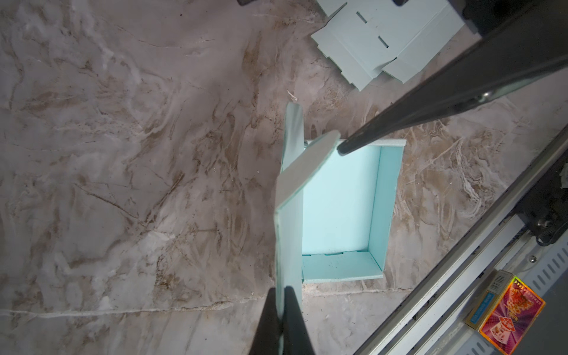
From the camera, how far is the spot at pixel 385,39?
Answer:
28.7 centimeters.
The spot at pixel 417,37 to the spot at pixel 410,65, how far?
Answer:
4.0 centimeters.
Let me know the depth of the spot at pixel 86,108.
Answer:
26.2 centimeters.
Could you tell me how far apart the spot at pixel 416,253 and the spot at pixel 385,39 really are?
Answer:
29.0 centimeters.
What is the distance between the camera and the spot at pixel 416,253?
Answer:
28.6 centimeters.
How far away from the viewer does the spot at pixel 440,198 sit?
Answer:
28.9 centimeters.
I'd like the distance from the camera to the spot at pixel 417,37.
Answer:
29.0 centimeters.
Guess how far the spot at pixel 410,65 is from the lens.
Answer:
28.9 centimeters.
